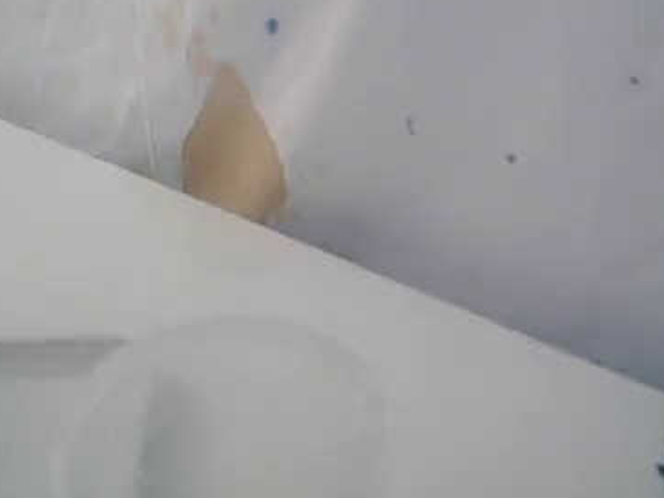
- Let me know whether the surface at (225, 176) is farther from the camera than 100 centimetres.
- No
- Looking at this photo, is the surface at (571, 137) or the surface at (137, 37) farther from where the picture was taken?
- Looks like the surface at (137, 37).
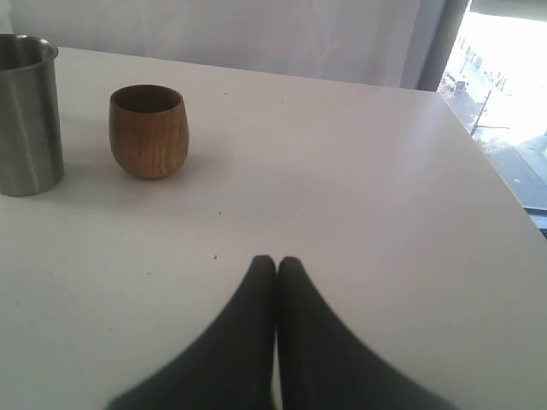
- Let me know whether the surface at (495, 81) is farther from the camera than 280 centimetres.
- No
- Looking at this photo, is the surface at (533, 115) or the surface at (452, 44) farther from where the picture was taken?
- Looks like the surface at (533, 115).
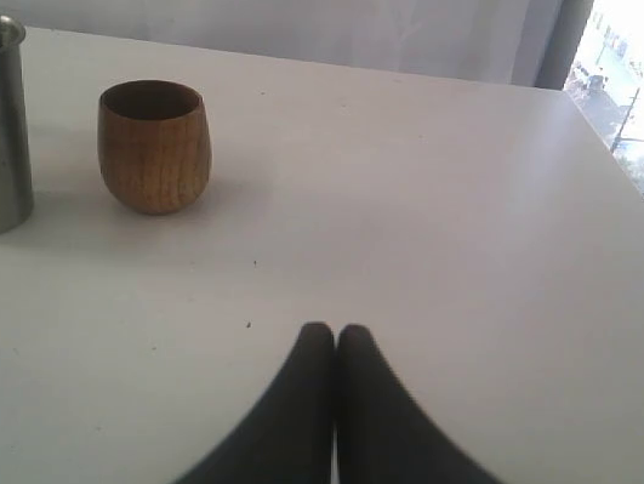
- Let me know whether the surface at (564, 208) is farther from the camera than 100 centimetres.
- No
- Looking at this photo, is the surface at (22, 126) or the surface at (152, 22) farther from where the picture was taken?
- Looks like the surface at (152, 22).
